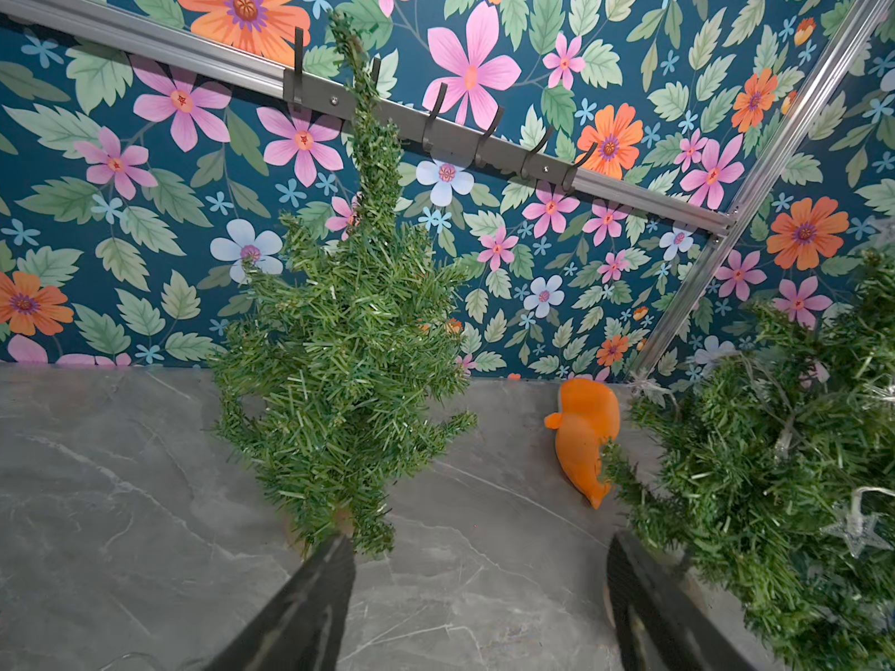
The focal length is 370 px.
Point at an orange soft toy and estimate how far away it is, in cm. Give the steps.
Location: (585, 423)
Edges: (573, 484), (588, 380)
Apparent size = sqrt((588 - 573)^2 + (484 - 380)^2) = 105 px
Physical size ≈ 18.0 cm
Distance from the camera = focal length * physical size / apparent size = 370 * 18.0 / 105 = 63.4 cm
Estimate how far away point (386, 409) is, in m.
0.284
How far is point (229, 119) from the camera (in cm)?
43.9
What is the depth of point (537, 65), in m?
0.502
